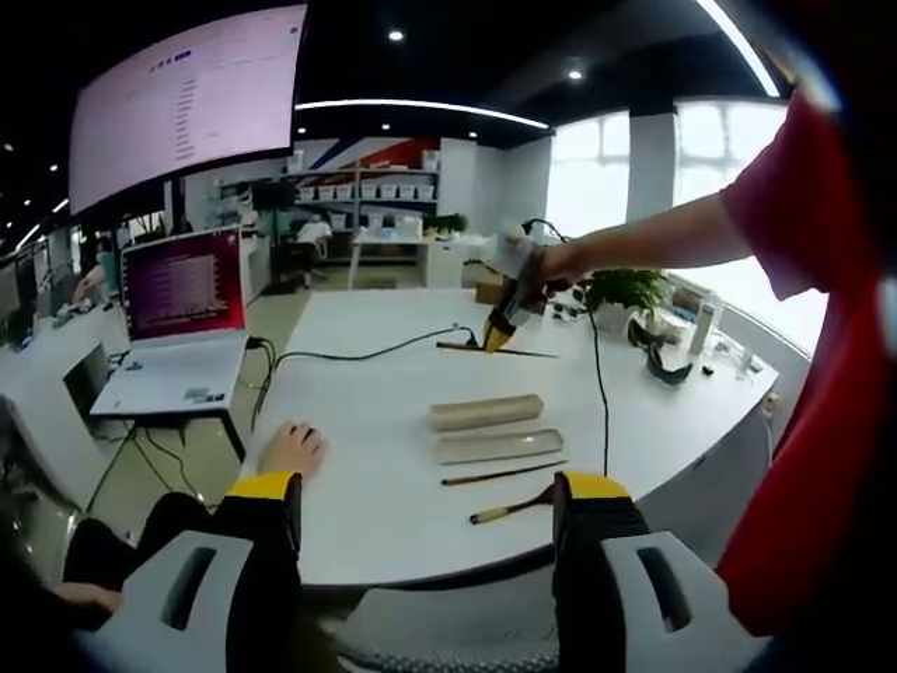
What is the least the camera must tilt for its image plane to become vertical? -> 25°.
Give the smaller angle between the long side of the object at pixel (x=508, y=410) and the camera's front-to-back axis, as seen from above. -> 73°.
